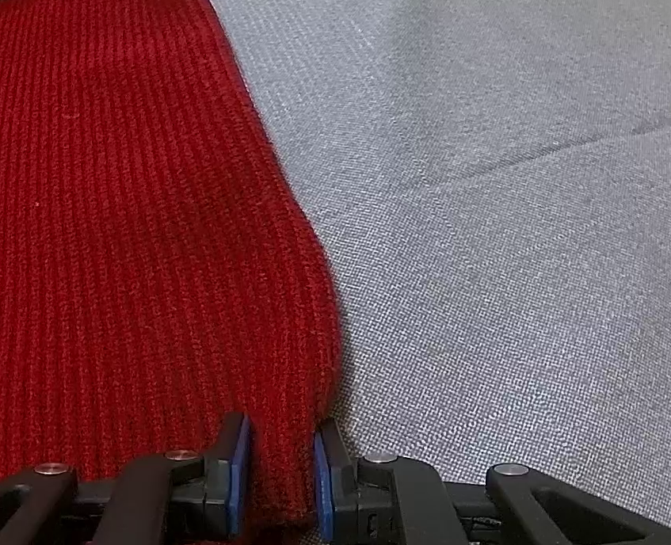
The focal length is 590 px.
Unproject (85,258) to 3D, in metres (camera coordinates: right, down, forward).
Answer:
(-0.078, -0.005, 0.175)

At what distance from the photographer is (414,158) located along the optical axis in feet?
0.754

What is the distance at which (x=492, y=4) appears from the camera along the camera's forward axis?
0.943ft

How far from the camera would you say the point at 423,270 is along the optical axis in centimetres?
20.3

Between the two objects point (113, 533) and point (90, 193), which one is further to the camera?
point (90, 193)

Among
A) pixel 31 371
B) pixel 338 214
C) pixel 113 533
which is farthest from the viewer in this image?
pixel 338 214

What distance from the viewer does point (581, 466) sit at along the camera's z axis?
166mm

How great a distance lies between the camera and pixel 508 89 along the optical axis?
0.252m

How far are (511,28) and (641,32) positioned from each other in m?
0.081

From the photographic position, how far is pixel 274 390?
5.98 inches

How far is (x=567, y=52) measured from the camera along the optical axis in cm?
26.7

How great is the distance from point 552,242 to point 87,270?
161mm

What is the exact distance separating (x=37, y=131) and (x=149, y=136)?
5.0 centimetres

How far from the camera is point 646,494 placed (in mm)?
161

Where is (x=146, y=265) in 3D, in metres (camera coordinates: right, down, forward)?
(-0.057, -0.002, 0.173)

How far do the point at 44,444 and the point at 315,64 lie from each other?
0.198 metres

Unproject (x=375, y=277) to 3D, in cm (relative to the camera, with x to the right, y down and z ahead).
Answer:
(1.4, 0.2, 20.2)

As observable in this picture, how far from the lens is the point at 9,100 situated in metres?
0.218

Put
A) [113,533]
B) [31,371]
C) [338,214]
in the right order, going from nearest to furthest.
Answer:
[113,533]
[31,371]
[338,214]

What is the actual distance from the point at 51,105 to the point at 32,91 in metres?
0.017

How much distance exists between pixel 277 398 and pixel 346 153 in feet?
0.376

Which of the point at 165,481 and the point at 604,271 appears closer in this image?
the point at 165,481

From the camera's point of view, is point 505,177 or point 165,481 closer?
point 165,481
